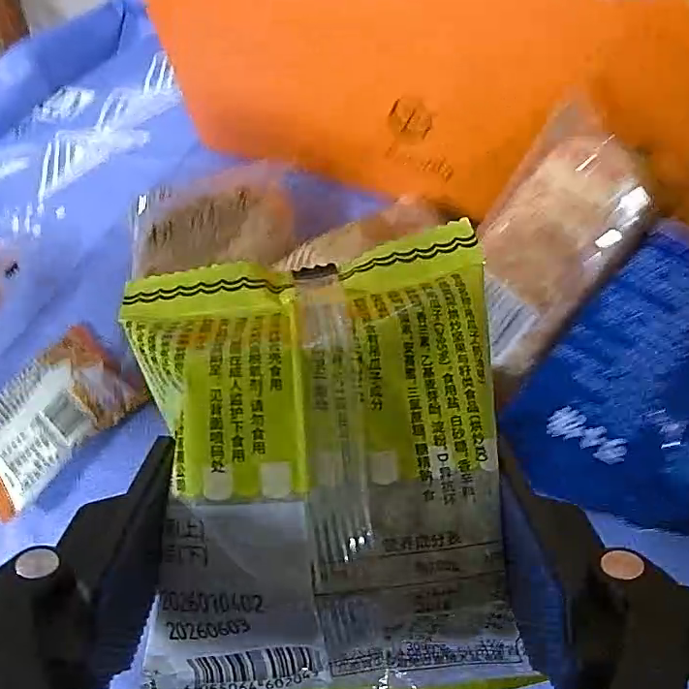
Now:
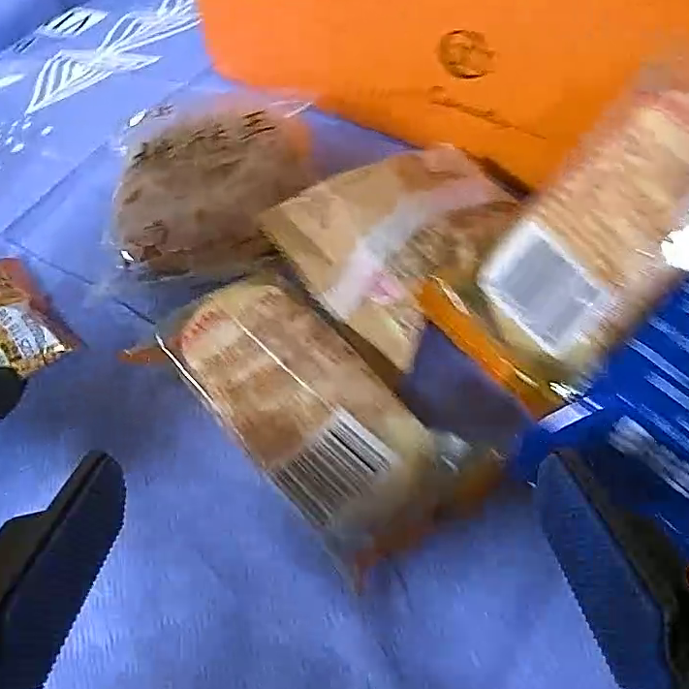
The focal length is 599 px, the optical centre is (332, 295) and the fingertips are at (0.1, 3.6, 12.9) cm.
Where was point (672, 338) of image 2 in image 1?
[591, 340]
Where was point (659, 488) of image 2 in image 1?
[591, 463]
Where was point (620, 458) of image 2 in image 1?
[557, 442]
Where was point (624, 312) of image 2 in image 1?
[550, 324]
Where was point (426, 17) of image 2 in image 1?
[375, 90]
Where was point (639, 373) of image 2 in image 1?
[566, 372]
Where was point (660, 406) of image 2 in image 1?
[586, 396]
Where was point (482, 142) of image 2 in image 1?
[435, 187]
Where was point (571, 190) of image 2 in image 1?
[499, 231]
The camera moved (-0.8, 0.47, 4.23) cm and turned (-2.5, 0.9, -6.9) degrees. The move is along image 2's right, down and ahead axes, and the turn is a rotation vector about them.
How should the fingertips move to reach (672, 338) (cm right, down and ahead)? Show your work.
In image 1: (591, 340)
Lens distortion: too large to triangulate
Estimated depth ≈ 12.7 cm
Right of the camera ≈ 8.1 cm
Down from the camera ≈ 1.0 cm
From the fingertips = (right, down, depth) - fingertips = (8.1, 1.0, 12.7) - (0.1, 3.6, 12.9) = (8.0, -2.6, -0.2) cm
Would the fingertips close on that exact spot? no
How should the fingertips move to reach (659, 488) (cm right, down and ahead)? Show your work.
In image 1: (591, 463)
Lens distortion: too large to triangulate
Estimated depth ≈ 12.2 cm
Right of the camera ≈ 7.8 cm
Down from the camera ≈ 4.6 cm
From the fingertips = (right, down, depth) - fingertips = (7.8, 4.6, 12.2) - (0.1, 3.6, 12.9) = (7.7, 1.0, -0.7) cm
Would the fingertips close on that exact spot? no
